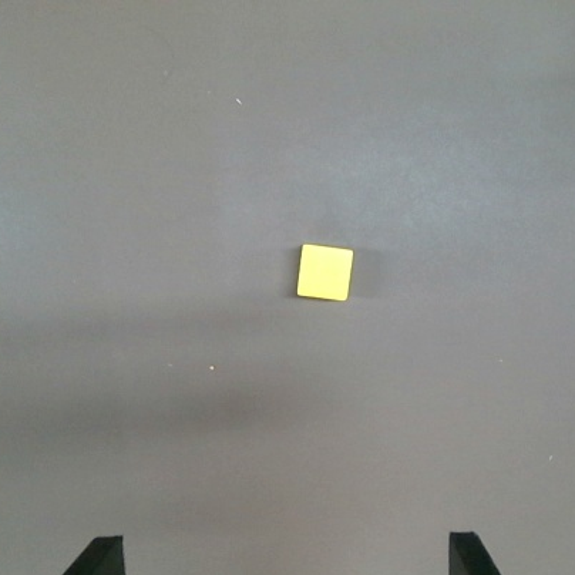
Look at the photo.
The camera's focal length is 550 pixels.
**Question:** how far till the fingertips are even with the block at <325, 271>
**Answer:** roughly 38.9cm

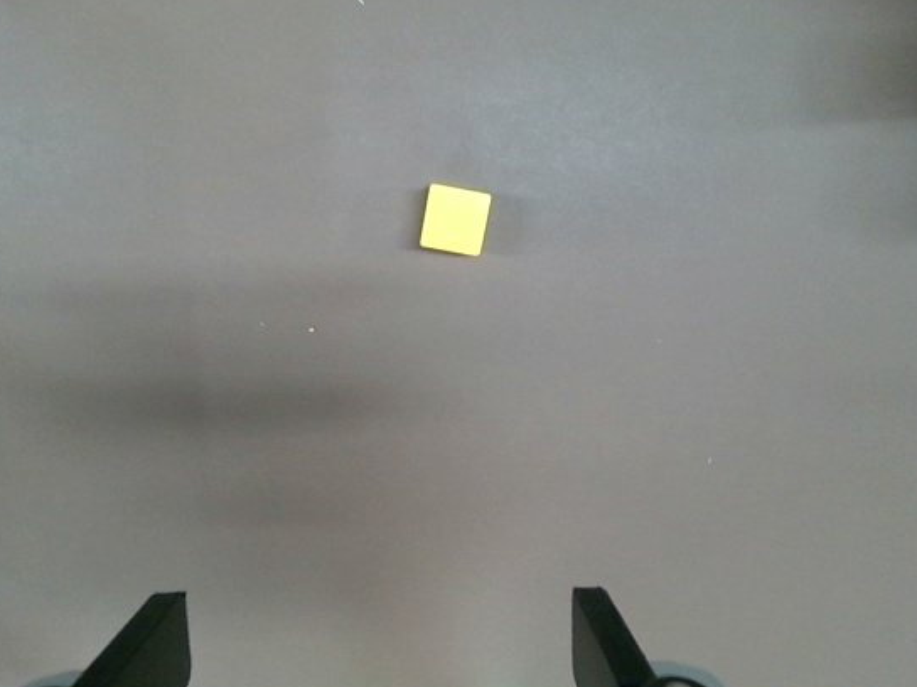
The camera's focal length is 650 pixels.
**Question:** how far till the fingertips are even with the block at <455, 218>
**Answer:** roughly 37.9cm

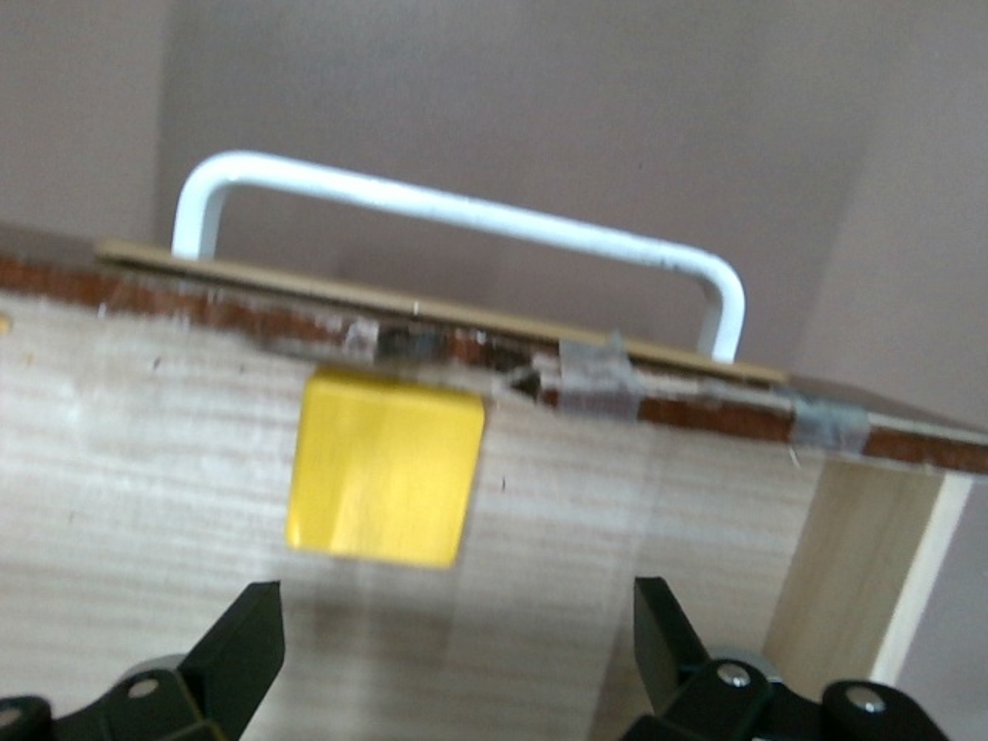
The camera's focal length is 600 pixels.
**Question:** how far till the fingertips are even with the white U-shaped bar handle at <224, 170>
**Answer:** roughly 0.8cm

